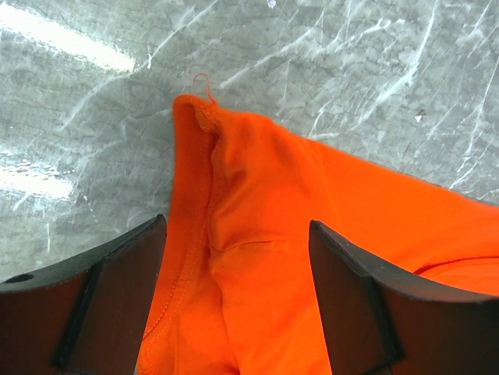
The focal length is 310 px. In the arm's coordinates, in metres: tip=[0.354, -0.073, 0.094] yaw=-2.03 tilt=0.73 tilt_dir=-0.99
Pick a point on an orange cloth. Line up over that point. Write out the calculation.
Orange cloth: at (235, 310)
Going straight down, the gripper lands at: (195, 187)
Error right in the picture ≈ 0.028 m
Error up in the picture ≈ -0.106 m
Picture right, in the arm's axes = (cos(yaw), sin(yaw)) = (cos(-2.03), sin(-2.03)) = (-0.443, -0.896)
Picture up, in the arm's axes = (-sin(yaw), cos(yaw)) = (0.896, -0.443)
Move = error right · picture right + error up · picture up = 0.028 · (-0.443, -0.896) + (-0.106) · (0.896, -0.443) = (-0.107, 0.022) m
New position = tip + move = (0.354, -0.073) + (-0.107, 0.022) = (0.247, -0.051) m
Distance to move = √((-0.107)² + 0.022²) = 0.109 m
Already lined up (within 0.02 m)? 0.109 ≥ 0.02, so no
